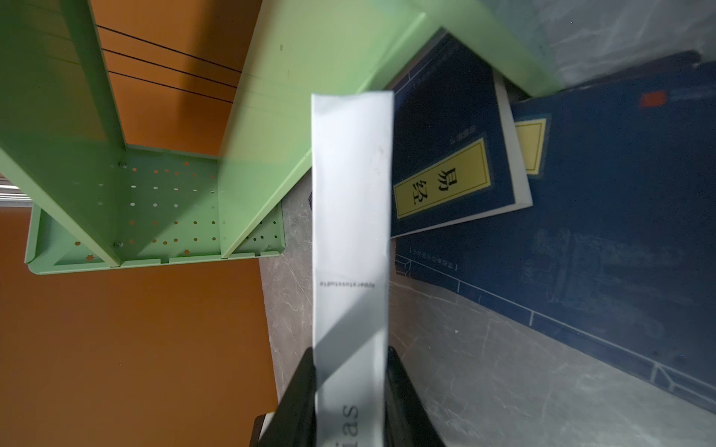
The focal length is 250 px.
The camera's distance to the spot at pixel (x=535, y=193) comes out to 0.150 m.
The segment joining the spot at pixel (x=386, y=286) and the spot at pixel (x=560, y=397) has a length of 0.170 m.
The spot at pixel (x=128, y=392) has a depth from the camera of 0.518 m.
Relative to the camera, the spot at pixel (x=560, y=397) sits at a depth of 0.158 m.
